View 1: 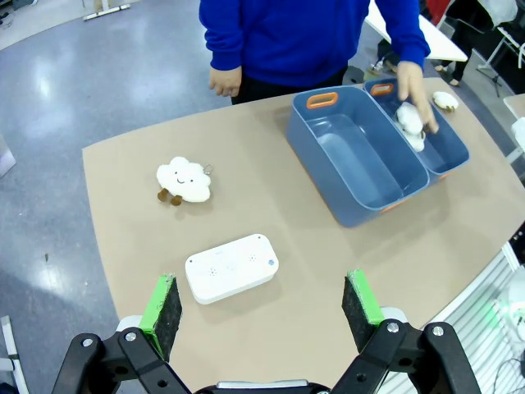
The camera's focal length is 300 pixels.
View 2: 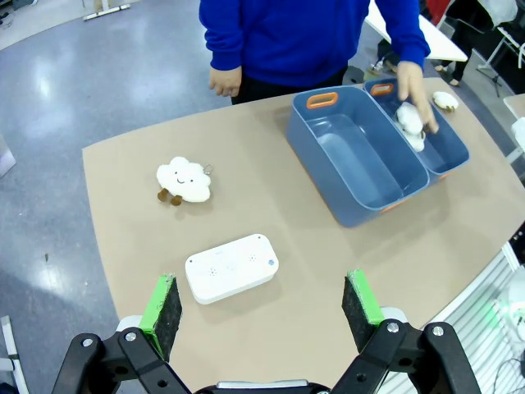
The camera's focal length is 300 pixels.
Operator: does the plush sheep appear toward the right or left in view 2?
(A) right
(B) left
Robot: (B) left
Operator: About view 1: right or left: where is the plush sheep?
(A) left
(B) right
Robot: (A) left
